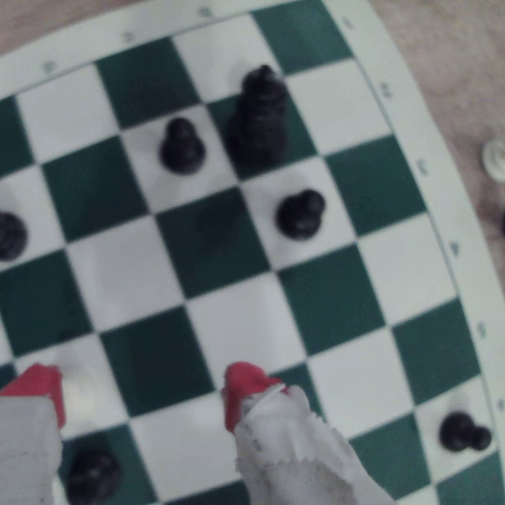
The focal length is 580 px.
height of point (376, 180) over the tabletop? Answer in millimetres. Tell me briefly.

Measured up from the tabletop, point (376, 180) is at 0 mm.

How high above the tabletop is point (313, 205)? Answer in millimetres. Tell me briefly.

Point (313, 205) is 28 mm above the tabletop.

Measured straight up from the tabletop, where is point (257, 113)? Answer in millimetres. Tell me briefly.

Point (257, 113) is 41 mm above the tabletop.

